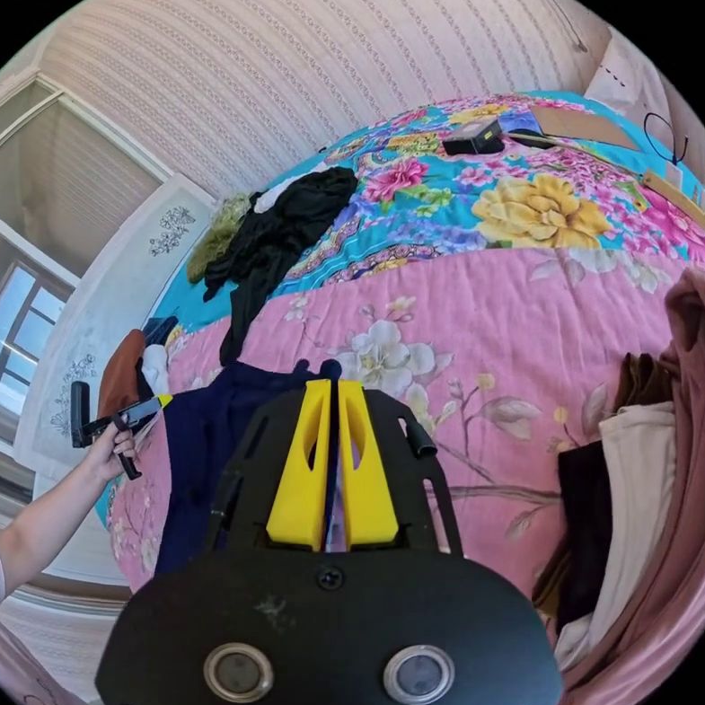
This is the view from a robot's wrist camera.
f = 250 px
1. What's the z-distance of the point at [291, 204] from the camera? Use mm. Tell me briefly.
The depth of the point at [291, 204] is 500 mm.
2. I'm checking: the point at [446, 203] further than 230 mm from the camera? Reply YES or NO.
YES
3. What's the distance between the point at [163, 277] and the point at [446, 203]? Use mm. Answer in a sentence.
distance from the point at [163, 277] to the point at [446, 203] is roughly 1416 mm
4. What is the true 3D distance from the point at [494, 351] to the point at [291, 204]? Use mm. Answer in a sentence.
The straight-line distance between the point at [494, 351] and the point at [291, 204] is 501 mm.
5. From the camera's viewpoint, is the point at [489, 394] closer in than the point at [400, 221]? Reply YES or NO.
YES
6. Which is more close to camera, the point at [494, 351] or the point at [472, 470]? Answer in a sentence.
Between the point at [494, 351] and the point at [472, 470], the one closer to the camera is the point at [472, 470].
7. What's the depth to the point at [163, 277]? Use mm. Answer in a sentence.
The photo places the point at [163, 277] at a depth of 1126 mm.
